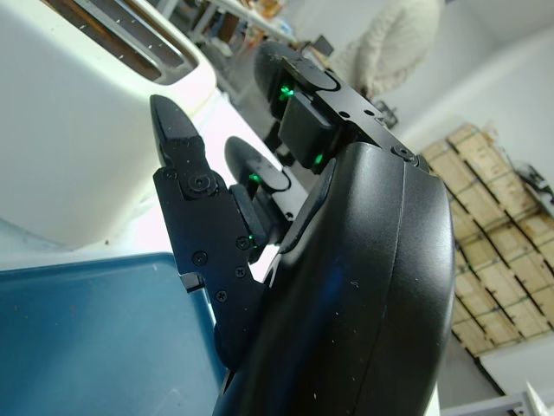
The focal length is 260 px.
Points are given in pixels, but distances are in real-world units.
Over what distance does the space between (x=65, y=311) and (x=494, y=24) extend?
14.384ft

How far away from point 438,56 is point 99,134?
4202 millimetres

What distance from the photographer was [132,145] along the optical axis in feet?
0.50

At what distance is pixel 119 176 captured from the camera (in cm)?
17.0

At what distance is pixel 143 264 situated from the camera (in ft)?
0.82

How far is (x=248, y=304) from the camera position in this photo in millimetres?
66

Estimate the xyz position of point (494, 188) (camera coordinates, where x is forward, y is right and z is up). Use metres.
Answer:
(2.650, 2.338, 0.153)

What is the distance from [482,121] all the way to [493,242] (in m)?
1.31

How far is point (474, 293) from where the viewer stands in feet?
9.22

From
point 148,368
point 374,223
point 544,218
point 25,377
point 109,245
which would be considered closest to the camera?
point 374,223

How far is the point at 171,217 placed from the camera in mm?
76

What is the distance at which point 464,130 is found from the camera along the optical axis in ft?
8.91

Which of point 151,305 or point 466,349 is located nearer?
point 151,305

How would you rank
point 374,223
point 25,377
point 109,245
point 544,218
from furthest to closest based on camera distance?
point 544,218 > point 109,245 > point 25,377 > point 374,223

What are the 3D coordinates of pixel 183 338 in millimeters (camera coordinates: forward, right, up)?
(233, -76, -121)

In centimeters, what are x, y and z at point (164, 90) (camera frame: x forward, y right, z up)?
(14.4, -5.8, 6.3)

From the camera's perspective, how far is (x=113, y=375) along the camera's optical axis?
0.19 m

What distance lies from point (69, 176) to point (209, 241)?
142 mm

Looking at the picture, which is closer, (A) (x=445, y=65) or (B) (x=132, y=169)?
(B) (x=132, y=169)

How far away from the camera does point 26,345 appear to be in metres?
0.16

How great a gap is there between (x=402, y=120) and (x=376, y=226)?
13.385 feet

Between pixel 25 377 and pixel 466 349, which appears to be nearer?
pixel 25 377

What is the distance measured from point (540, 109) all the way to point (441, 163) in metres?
1.04
